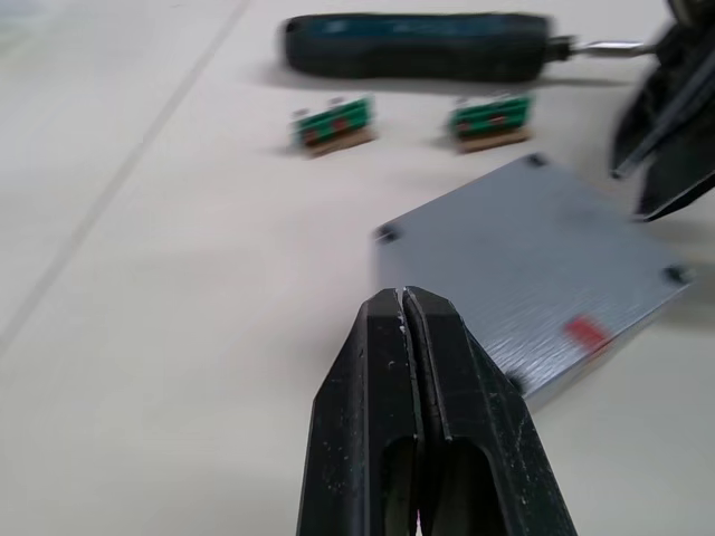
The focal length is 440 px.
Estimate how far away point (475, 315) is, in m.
0.125
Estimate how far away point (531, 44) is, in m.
0.260
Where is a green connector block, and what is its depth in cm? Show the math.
Pixel: (485, 120)
Edges: (487, 104), (493, 133)
Apparent size = sqrt((493 - 487)^2 + (133 - 104)^2) = 30 px
Physical size ≈ 1.7 cm
Depth = focal length * physical size / apparent size = 440 * 1.7 / 30 = 24.9 cm
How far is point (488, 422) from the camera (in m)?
0.059
